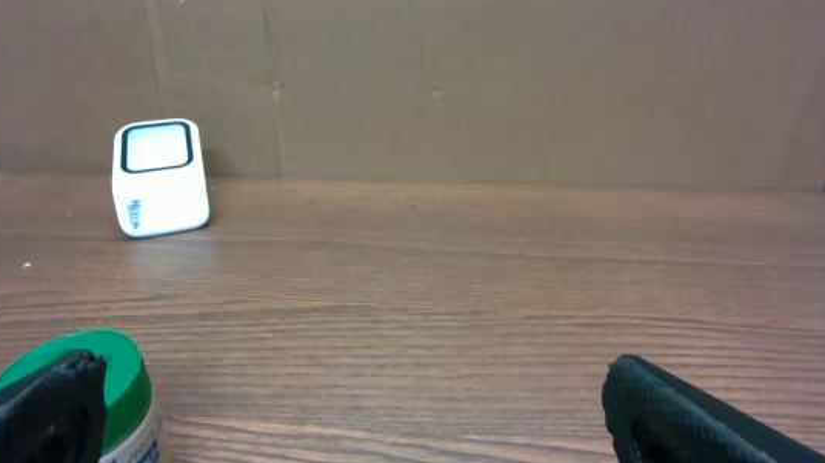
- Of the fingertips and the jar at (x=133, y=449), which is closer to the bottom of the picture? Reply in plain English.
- The jar at (x=133, y=449) is nearer the bottom of the picture than the fingertips.
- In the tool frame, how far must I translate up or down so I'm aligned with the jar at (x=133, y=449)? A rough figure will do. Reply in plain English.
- It's 0.13 metres down.
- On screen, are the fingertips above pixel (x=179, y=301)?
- No.
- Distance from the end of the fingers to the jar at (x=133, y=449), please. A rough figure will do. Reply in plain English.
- I estimate 0.19 metres.
